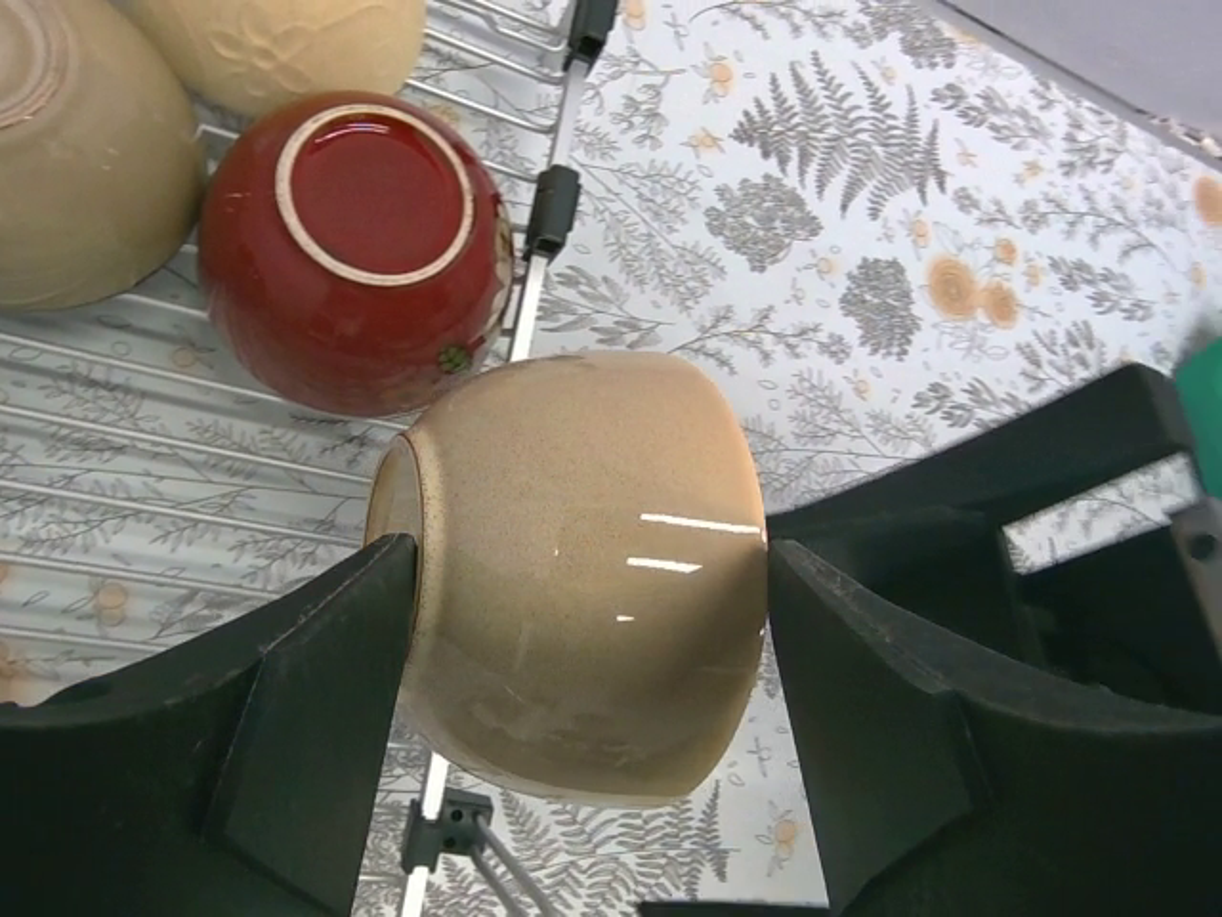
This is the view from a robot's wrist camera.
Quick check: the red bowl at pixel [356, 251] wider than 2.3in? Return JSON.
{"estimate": true}
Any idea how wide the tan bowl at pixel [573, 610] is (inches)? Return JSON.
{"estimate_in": 2.7}
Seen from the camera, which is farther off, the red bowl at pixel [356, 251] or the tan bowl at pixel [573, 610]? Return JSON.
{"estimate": "red bowl"}
